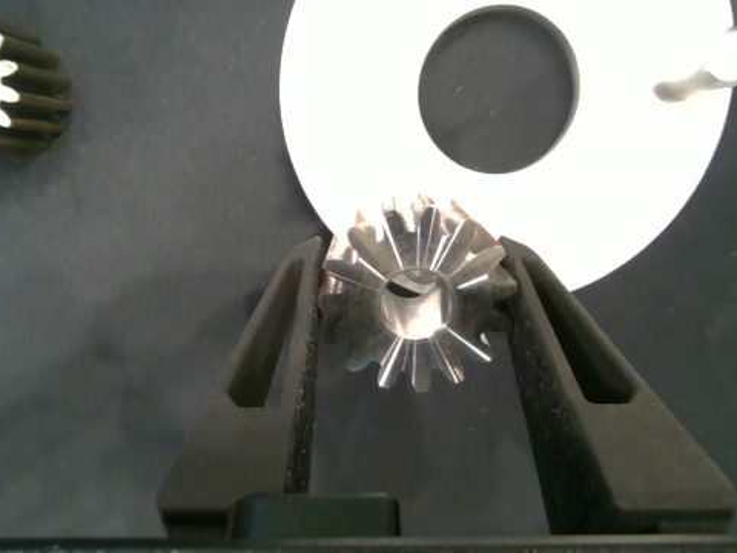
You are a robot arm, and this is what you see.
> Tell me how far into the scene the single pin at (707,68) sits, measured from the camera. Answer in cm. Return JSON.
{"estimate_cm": 12.9}
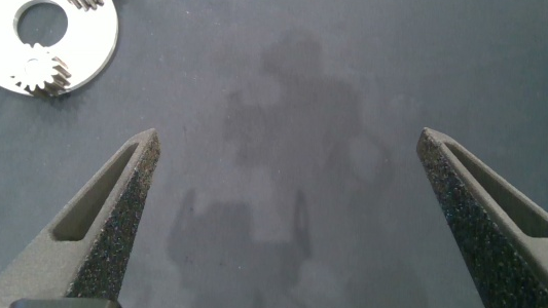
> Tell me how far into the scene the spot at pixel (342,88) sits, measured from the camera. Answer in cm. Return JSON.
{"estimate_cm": 34.6}
